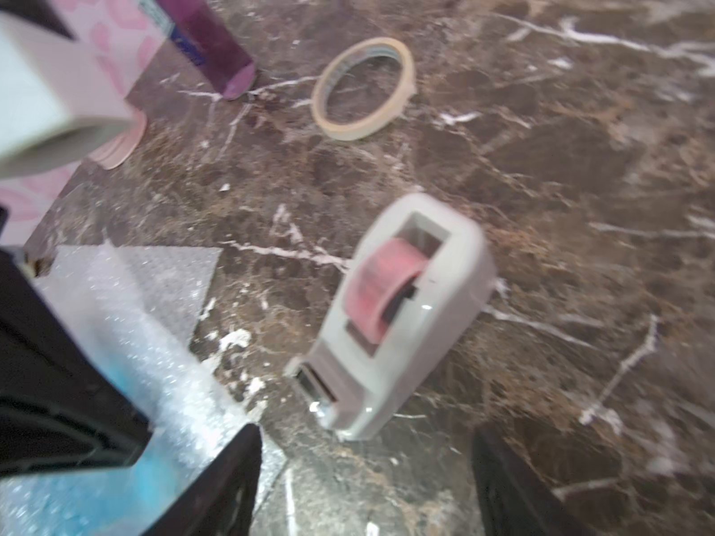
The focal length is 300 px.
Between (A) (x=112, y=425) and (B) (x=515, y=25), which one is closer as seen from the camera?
(A) (x=112, y=425)

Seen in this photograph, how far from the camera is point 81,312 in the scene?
0.338 metres

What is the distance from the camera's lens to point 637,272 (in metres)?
0.139

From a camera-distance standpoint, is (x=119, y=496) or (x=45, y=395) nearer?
(x=45, y=395)

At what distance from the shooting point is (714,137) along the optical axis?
5.62 inches

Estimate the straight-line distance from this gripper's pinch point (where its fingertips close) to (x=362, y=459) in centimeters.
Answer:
8.3

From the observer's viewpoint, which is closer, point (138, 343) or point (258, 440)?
point (258, 440)

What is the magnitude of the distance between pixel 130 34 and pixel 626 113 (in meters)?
0.727

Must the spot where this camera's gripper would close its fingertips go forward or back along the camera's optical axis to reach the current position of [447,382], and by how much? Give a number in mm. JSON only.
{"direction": "forward", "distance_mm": 64}

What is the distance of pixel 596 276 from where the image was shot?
0.476ft

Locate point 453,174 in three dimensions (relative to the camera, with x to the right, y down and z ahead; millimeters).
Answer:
(64, -58, 197)

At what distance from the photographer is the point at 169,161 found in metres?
0.366

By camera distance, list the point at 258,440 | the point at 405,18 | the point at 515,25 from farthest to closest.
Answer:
the point at 405,18, the point at 515,25, the point at 258,440

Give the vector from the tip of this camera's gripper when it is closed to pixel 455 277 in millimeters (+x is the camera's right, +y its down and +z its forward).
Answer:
(39, -47, 30)

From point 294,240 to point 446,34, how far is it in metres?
0.198

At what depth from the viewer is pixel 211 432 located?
212mm

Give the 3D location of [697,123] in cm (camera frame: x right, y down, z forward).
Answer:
(17.2, -6.8, 14.8)

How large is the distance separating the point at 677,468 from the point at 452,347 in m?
0.094

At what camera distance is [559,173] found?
16.8 cm

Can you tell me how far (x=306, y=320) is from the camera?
0.685ft

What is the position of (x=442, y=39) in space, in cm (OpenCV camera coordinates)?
(6.9, -17.2, 24.2)

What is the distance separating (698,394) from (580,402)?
0.041 meters

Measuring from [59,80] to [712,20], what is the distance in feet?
0.946

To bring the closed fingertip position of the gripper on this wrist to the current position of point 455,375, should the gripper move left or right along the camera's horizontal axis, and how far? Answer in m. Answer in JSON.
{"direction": "right", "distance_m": 0.049}

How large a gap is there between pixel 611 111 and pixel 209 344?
0.305m

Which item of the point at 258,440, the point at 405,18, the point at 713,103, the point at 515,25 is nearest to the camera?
the point at 258,440

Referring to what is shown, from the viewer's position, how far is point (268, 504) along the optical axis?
178 millimetres
